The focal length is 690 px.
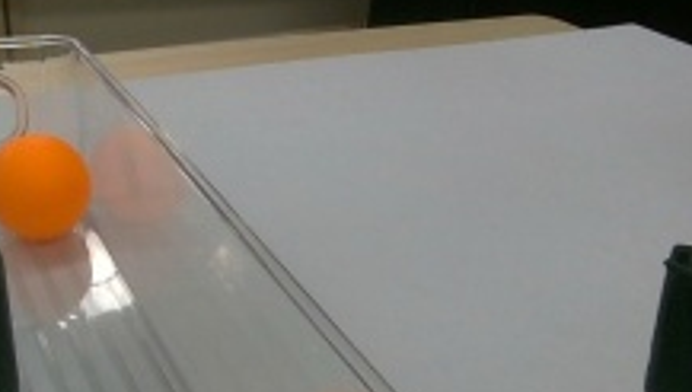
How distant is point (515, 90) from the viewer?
1.638 ft

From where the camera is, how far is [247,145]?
0.367 metres

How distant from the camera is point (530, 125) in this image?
45.3 centimetres

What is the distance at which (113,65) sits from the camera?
1.591 feet

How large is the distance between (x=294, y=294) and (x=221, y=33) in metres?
1.668

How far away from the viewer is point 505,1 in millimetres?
1495

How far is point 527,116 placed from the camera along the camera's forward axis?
46.5cm

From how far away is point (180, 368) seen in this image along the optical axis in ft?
0.733

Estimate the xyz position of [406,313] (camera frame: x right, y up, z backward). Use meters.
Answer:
(0.023, -0.046, -0.270)

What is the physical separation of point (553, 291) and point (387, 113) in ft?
0.561

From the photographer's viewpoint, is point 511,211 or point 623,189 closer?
point 511,211

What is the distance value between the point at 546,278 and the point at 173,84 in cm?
24.2

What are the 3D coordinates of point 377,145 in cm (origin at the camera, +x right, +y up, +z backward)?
(1.7, 2.8, -39.3)

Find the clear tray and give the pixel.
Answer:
(301,304)

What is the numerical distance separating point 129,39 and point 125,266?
1446 millimetres

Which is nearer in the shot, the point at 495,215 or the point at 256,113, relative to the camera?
the point at 495,215

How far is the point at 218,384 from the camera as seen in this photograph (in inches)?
8.22

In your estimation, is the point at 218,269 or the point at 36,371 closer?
the point at 218,269
